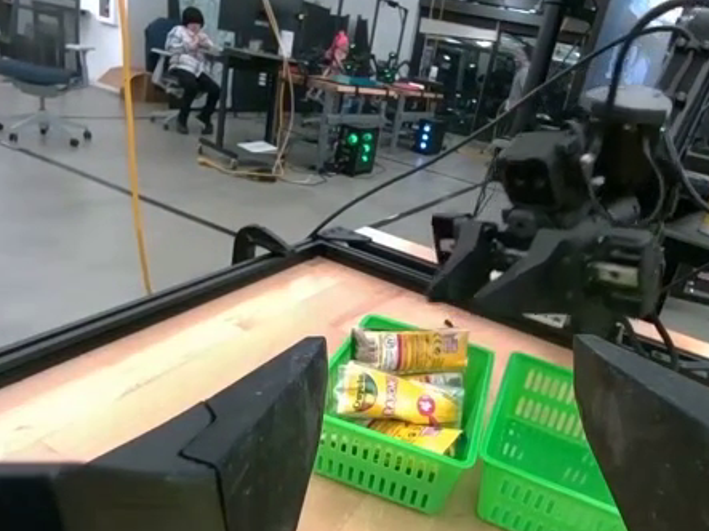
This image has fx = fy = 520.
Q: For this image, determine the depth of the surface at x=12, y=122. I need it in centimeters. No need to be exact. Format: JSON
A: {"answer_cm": 424}
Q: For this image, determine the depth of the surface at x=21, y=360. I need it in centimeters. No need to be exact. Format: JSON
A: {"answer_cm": 39}
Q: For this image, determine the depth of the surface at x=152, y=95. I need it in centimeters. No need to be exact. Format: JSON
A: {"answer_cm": 534}
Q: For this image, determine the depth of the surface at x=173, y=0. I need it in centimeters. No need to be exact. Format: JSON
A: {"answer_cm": 497}
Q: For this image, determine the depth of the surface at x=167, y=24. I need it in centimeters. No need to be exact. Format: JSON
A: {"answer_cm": 497}
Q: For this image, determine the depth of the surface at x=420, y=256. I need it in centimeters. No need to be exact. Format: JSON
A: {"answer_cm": 75}
